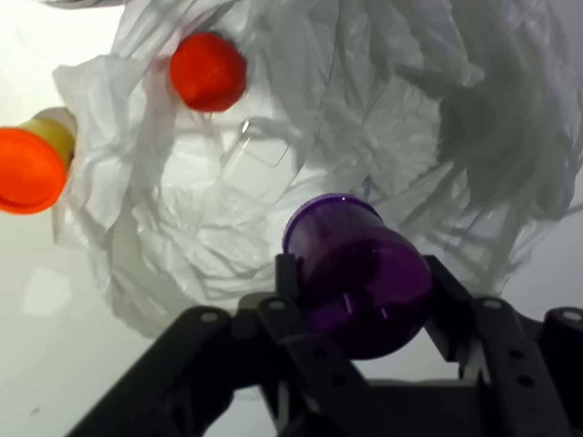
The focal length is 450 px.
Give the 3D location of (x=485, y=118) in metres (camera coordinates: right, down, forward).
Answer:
(0.134, -0.070, 0.314)

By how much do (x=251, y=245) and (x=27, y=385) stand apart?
0.240 m

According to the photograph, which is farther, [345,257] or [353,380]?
[345,257]

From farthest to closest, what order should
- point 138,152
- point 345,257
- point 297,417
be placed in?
point 138,152
point 345,257
point 297,417

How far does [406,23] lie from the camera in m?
0.284

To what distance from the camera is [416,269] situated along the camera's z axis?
0.465 feet

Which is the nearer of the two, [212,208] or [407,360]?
[212,208]

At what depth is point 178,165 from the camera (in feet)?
1.001

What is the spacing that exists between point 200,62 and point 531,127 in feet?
0.735

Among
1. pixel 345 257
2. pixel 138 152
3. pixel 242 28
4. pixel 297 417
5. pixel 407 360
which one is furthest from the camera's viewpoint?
pixel 407 360

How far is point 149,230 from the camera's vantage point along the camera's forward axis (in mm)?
297

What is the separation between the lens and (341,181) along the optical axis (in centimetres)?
32.1

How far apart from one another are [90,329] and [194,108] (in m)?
0.220

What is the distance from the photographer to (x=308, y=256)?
15.1cm

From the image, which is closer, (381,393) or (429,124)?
(381,393)

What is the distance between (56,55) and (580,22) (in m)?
0.341

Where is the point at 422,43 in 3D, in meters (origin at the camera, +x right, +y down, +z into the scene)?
(0.084, -0.113, 0.291)

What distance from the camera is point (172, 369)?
0.096 meters

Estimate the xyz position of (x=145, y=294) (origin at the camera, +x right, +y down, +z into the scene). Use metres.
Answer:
(-0.114, 0.059, 0.342)

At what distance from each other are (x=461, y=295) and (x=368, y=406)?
6.7 centimetres

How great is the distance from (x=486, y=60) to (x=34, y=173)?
29.0 centimetres

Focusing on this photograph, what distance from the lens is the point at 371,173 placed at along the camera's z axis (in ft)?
1.060

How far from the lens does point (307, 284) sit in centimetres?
14.2
